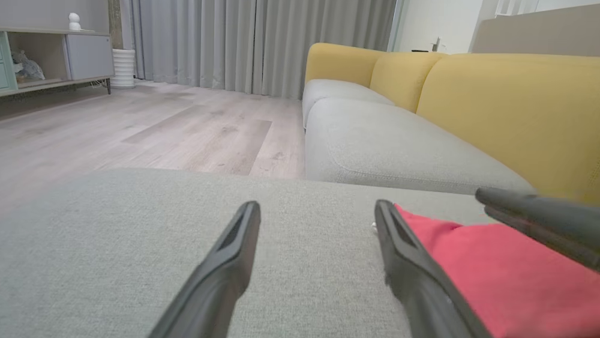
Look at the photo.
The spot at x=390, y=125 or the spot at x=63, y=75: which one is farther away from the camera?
spot at x=63, y=75
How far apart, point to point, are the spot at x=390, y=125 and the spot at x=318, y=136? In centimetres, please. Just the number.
26
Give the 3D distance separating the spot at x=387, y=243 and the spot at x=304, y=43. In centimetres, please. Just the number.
370
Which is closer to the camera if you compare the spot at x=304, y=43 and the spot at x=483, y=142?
spot at x=483, y=142
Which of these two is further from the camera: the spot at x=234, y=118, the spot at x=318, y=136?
spot at x=234, y=118
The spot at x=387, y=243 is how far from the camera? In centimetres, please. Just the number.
9
